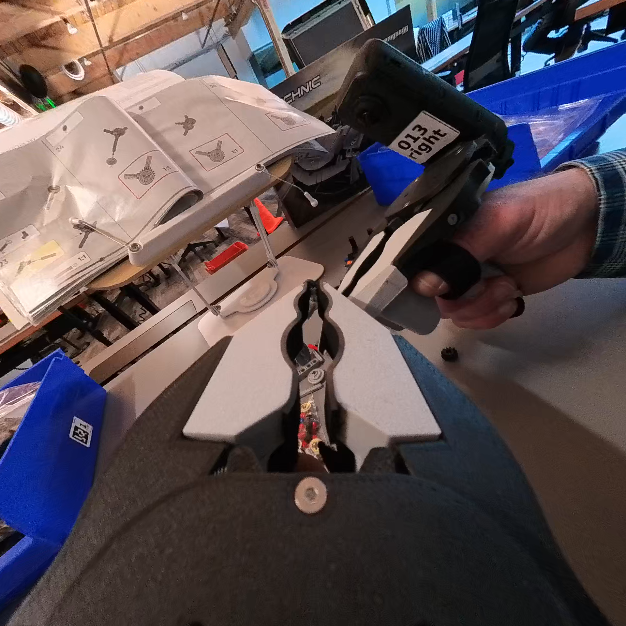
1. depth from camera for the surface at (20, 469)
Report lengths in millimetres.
It's about 242 mm away.
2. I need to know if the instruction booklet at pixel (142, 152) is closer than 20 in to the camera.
Yep
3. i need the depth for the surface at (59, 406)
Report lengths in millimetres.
Roughly 338 mm from the viewpoint.
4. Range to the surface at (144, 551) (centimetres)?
About 4.3 cm.
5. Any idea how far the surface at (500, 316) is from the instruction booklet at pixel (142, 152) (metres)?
Just about 0.423 m.
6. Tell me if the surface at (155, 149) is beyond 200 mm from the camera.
Yep
